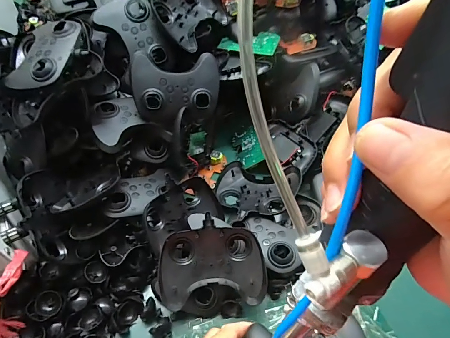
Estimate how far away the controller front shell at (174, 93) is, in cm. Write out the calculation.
Edges: (131, 85), (219, 85)
Actual span ≈ 12.2 cm
Apparent span = 219 − 131 = 88 px
Focal length ≈ 310 px
Depth = focal length × actual span / apparent span = 310 × 12.2 / 88 = 43.0 cm
